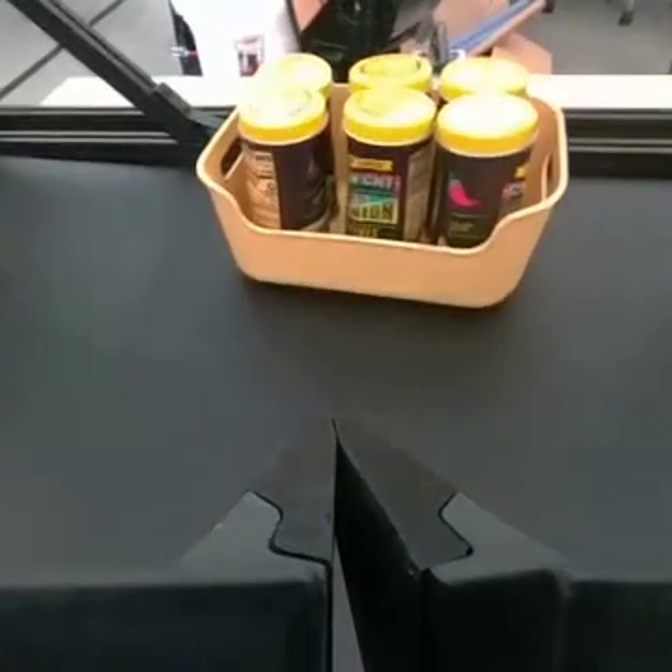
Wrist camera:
the yellow lid seen at (484,122) - width:
47 mm
less depth (the yellow lid seen at (484,122) vs the salmon plastic bin):
the yellow lid
spatial distance the salmon plastic bin seen at (318,260) to the small spice jar seen at (389,112):
89 mm
